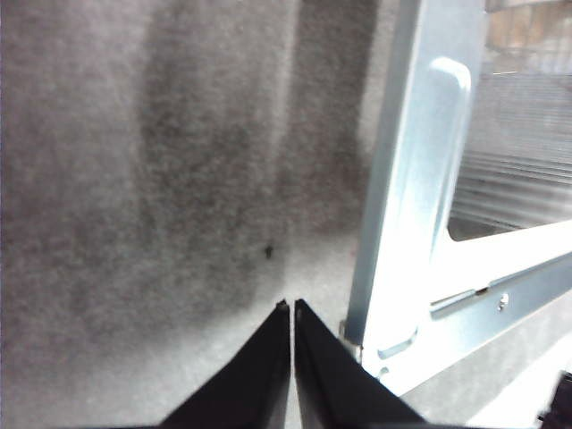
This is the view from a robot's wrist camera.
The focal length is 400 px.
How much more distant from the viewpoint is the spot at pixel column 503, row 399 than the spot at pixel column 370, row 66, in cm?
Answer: Around 21.0 cm.
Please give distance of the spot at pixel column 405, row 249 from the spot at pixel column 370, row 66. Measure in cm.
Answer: Around 7.0 cm.
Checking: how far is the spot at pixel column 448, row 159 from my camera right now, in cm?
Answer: Around 10.0 cm.
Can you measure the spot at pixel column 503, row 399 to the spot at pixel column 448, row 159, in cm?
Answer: Around 33.2 cm.
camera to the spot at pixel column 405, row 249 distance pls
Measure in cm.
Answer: Around 9.8 cm.
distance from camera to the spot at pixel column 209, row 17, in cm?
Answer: Around 9.7 cm.
